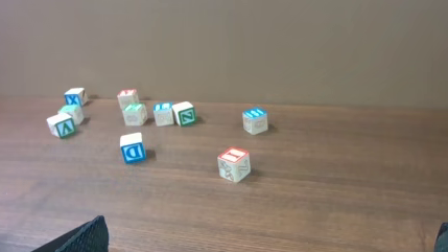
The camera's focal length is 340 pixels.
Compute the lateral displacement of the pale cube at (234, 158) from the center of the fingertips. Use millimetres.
49 to the left
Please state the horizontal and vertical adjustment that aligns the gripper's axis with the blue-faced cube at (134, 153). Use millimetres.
199 to the left / 180 down
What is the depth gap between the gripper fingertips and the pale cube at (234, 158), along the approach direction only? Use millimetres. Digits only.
294
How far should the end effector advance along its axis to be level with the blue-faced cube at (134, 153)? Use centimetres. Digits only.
34.3
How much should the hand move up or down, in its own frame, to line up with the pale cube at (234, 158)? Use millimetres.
157 down
